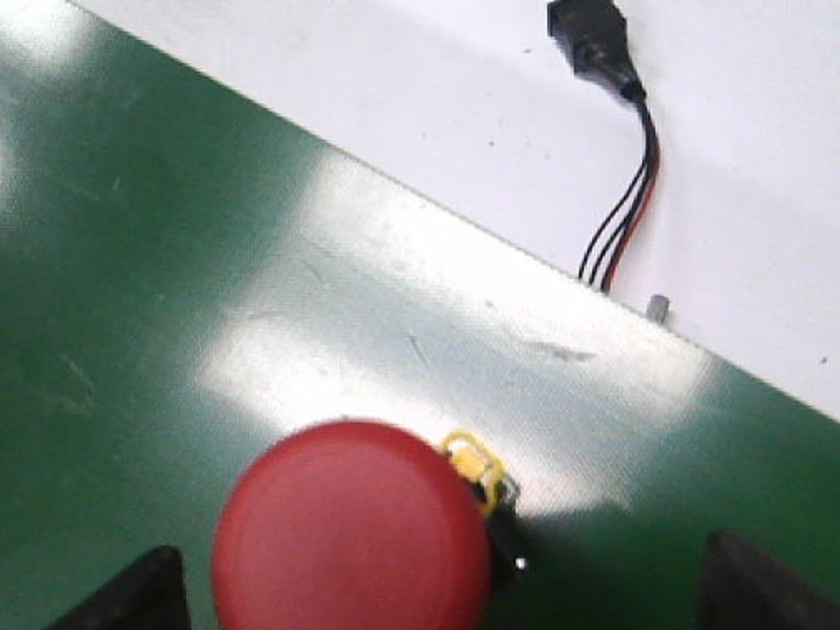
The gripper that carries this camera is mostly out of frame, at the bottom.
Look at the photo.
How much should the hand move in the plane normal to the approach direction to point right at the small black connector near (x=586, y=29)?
To line the gripper up with the small black connector near (x=586, y=29) in its own frame, it should move 4 centimeters right and 8 centimeters up.
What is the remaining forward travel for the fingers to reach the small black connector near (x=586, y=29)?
The small black connector near (x=586, y=29) is 19 centimeters ahead.
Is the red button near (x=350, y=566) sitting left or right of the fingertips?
Pretty sure it's left.
